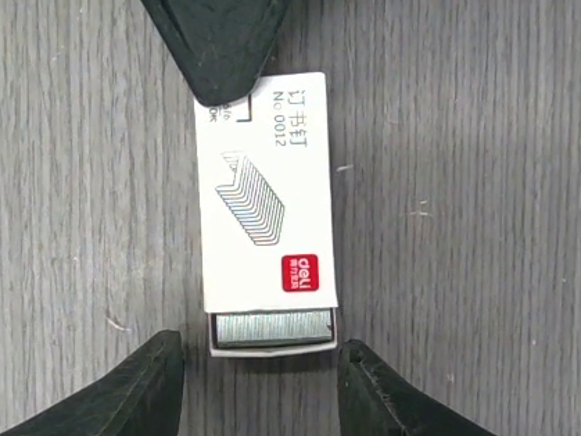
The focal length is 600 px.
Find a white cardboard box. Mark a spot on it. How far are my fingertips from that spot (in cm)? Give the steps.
Where the fingertips would meet: pixel (257, 349), depth ~ 14.9 cm
White cardboard box: pixel (268, 196), depth ~ 13.8 cm
Forward = object depth - fingertip depth = 13.8 - 14.9 = -1.1 cm
Right of the fingertips ~ 0.3 cm
Down from the fingertips ~ -3.6 cm
Distance = sqrt(forward**2 + right**2 + down**2) = sqrt((-1.1)**2 + 0.3**2 + (-3.6)**2) = 3.8 cm
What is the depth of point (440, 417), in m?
0.093
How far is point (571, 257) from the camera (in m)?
0.156
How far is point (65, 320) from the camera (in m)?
0.156
